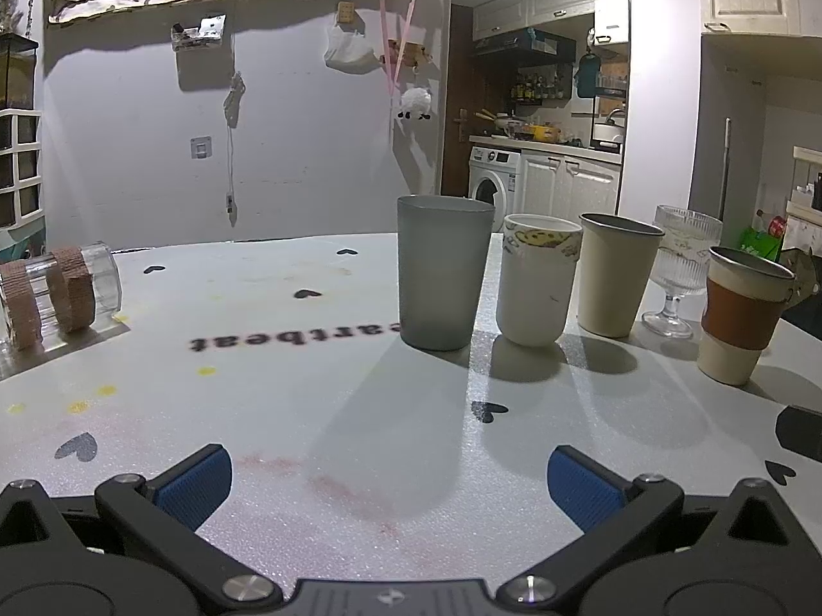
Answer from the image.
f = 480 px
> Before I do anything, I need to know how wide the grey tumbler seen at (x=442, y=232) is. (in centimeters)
6.4 cm
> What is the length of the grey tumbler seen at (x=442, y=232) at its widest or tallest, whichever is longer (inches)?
4.8 in
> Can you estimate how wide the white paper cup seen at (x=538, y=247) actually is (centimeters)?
5.8 cm
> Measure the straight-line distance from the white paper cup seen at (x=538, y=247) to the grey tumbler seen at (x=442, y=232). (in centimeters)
7.5 cm
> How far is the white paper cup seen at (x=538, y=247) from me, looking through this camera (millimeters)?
342 mm
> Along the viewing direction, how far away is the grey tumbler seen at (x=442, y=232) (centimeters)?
33.2 cm
